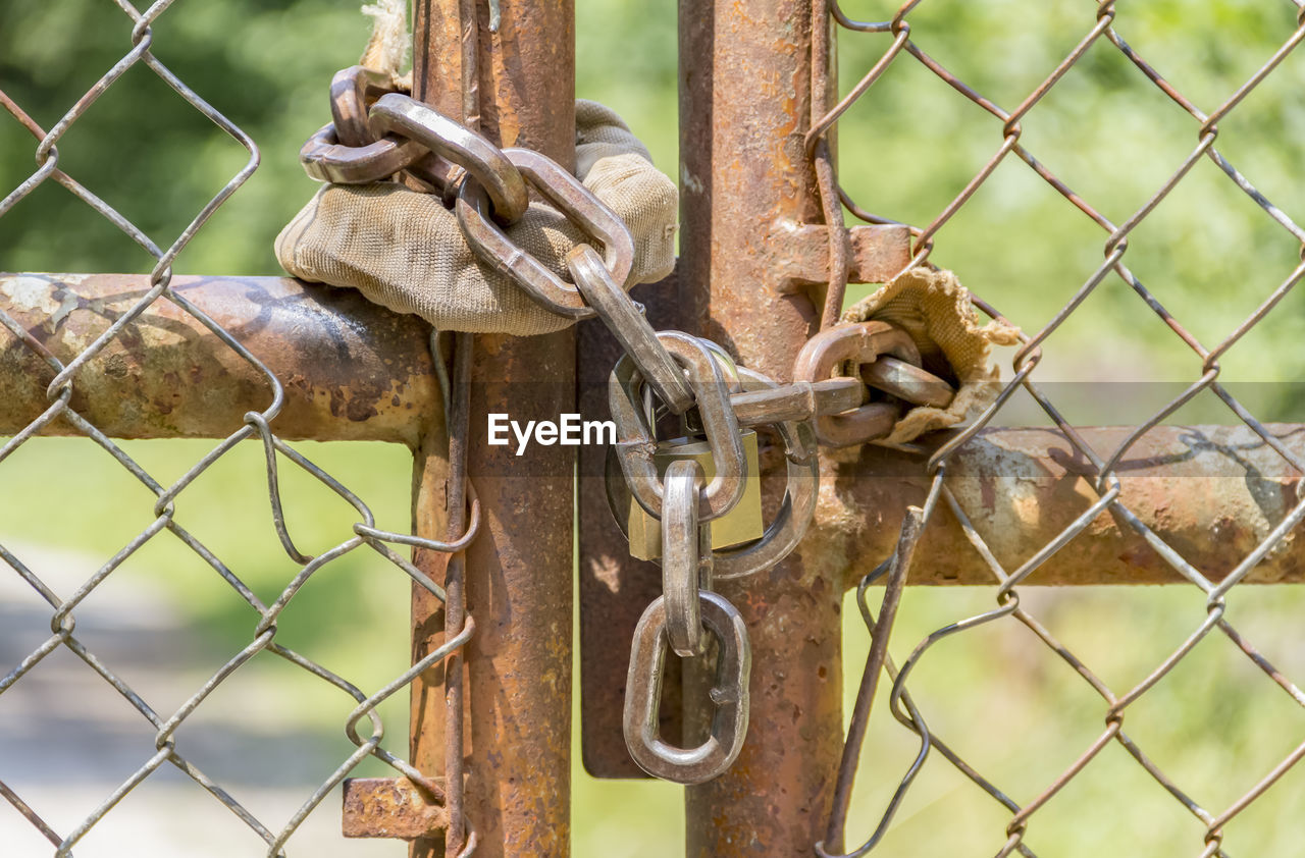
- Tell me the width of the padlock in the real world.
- Approximately 4.5 cm
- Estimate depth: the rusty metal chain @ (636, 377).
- Approximately 58.5 cm
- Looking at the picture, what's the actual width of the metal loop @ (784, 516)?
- Approximately 6.4 cm
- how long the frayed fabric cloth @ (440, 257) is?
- Approximately 12.5 cm
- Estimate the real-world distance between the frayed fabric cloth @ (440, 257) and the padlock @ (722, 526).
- Approximately 12.2 cm
